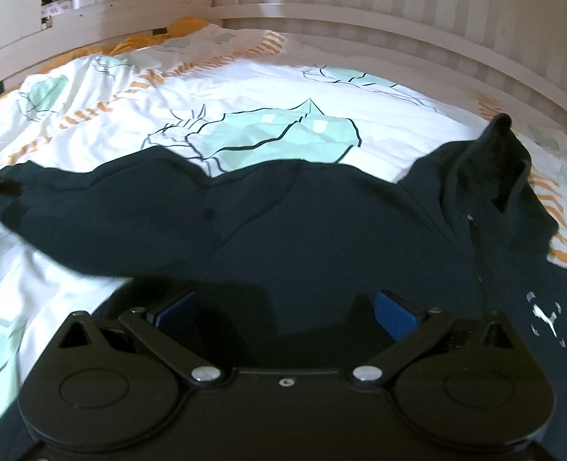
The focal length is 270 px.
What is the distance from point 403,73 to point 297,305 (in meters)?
0.851

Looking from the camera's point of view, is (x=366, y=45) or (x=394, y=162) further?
(x=366, y=45)

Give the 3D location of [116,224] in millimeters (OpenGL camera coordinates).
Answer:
(-114, 4, -162)

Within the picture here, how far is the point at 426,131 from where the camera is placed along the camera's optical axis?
381mm

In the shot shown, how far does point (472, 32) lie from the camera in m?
0.597

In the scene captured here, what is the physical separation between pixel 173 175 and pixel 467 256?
9.39 inches

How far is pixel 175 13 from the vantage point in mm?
831

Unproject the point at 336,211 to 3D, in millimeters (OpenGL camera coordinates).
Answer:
(39, 15, -201)

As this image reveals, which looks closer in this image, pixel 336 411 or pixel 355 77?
pixel 336 411

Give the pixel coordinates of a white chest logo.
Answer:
(545,318)

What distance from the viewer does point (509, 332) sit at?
60 mm

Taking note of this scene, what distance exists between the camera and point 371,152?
1.033 ft

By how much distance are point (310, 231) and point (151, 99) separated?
454mm

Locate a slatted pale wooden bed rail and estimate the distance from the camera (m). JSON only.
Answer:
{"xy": [395, 37], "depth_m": 0.764}

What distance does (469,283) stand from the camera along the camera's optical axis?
159 mm

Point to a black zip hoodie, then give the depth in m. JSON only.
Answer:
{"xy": [322, 224], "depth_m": 0.188}

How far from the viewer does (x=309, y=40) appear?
2.912 feet

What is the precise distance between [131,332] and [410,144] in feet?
1.271

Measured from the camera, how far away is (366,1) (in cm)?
71.9

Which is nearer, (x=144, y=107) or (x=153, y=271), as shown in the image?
(x=153, y=271)
